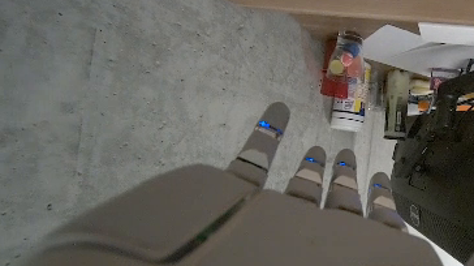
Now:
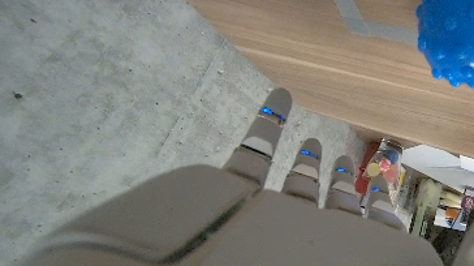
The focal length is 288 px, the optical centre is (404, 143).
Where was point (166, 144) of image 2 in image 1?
[94, 62]
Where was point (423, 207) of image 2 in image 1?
[395, 99]
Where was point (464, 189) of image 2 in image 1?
[430, 72]
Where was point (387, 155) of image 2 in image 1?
[347, 49]
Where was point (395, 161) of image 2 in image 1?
[356, 53]
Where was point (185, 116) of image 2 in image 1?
[103, 27]
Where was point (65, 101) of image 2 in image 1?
out of view
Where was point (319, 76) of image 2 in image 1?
out of view
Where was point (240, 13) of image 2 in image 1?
out of view
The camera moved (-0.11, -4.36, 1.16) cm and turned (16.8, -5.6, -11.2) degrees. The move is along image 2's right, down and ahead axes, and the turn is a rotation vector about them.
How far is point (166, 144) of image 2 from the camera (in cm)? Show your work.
In image 1: (94, 62)
Lens distortion: small, but non-square pixels can throw off triangulation
Depth by eye ≈ 35.2 cm
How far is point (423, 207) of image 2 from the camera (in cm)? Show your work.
In image 1: (395, 99)
Lens distortion: small, but non-square pixels can throw off triangulation
Depth by eye ≈ 93.1 cm
